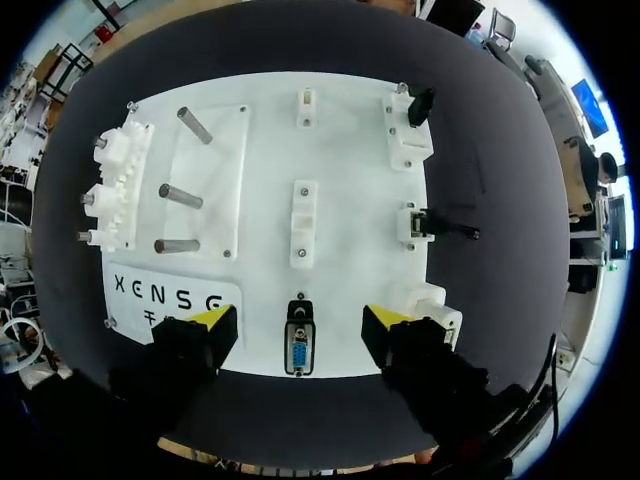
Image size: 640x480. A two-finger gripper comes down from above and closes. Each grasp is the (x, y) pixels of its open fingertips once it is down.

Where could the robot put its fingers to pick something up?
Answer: [[284, 105], [331, 111]]

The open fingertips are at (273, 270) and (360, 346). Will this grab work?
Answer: No

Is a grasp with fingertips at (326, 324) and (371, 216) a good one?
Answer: No

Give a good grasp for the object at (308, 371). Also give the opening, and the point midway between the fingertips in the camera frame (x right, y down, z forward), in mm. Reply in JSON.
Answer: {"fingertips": [[269, 324], [330, 329]], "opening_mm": 38, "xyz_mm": [-5, 58, 123]}

